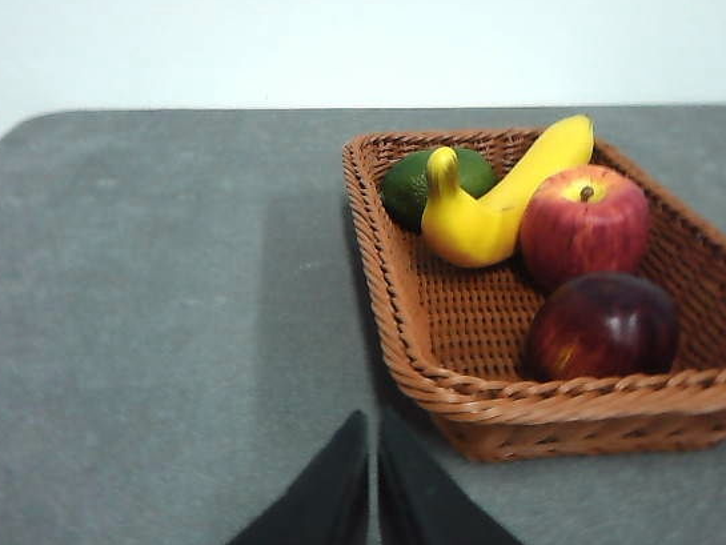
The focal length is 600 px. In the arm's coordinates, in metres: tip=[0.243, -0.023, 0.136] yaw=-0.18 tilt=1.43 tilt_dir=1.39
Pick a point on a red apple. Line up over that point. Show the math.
Red apple: at (585, 224)
Spot straight below the gripper: below the picture
Error right in the picture ≈ 0.112 m
Error up in the picture ≈ 0.202 m
Picture right, in the arm's axes = (cos(yaw), sin(yaw)) = (cos(-0.18), sin(-0.18)) = (0.984, -0.179)
Picture up, in the arm's axes = (-sin(yaw), cos(yaw)) = (0.179, 0.984)
Move = error right × picture right + error up × picture up = 0.112 × (0.984, -0.179) + 0.202 × (0.179, 0.984) = (0.146, 0.179) m
New position = tip + move = (0.243, -0.023) + (0.146, 0.179) = (0.389, 0.156) m
Distance to move = √(0.146² + 0.179²) = 0.231 m
Already lined up (within 0.02 m)? 0.231 ≥ 0.02, so no
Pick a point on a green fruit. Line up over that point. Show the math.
Green fruit: at (412, 187)
Spot straight below the gripper: below the picture
Error right in the picture ≈ 0.026 m
Error up in the picture ≈ 0.292 m
Picture right, in the arm's axes = (cos(yaw), sin(yaw)) = (cos(-0.18), sin(-0.18)) = (0.984, -0.179)
Picture up, in the arm's axes = (-sin(yaw), cos(yaw)) = (0.179, 0.984)
Move = error right × picture right + error up × picture up = 0.026 × (0.984, -0.179) + 0.292 × (0.179, 0.984) = (0.078, 0.283) m
New position = tip + move = (0.243, -0.023) + (0.078, 0.283) = (0.321, 0.260) m
Distance to move = √(0.078² + 0.283²) = 0.294 m
Already lined up (within 0.02 m)? 0.294 ≥ 0.02, so no
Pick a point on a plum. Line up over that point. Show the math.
Plum: at (604, 325)
Spot straight below the gripper: below the picture
Error right in the picture ≈ 0.096 m
Error up in the picture ≈ 0.120 m
Picture right, in the arm's axes = (cos(yaw), sin(yaw)) = (cos(-0.18), sin(-0.18)) = (0.984, -0.179)
Picture up, in the arm's axes = (-sin(yaw), cos(yaw)) = (0.179, 0.984)
Move = error right × picture right + error up × picture up = 0.096 × (0.984, -0.179) + 0.120 × (0.179, 0.984) = (0.116, 0.101) m
New position = tip + move = (0.243, -0.023) + (0.116, 0.101) = (0.359, 0.078) m
Distance to move = √(0.116² + 0.101²) = 0.154 m
Already lined up (within 0.02 m)? 0.154 ≥ 0.02, so no
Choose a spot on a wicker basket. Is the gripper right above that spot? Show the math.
Wicker basket: at (402, 323)
Spot straight below the gripper: below the picture
Error right in the picture ≈ 0.012 m
Error up in the picture ≈ 0.119 m
Picture right, in the arm's axes = (cos(yaw), sin(yaw)) = (cos(-0.18), sin(-0.18)) = (0.984, -0.179)
Picture up, in the arm's axes = (-sin(yaw), cos(yaw)) = (0.179, 0.984)
Move = error right × picture right + error up × picture up = 0.012 × (0.984, -0.179) + 0.119 × (0.179, 0.984) = (0.033, 0.115) m
New position = tip + move = (0.243, -0.023) + (0.033, 0.115) = (0.276, 0.092) m
Distance to move = √(0.033² + 0.115²) = 0.120 m
Lined up (within 0.02 m)? 0.120 ≥ 0.02, so no
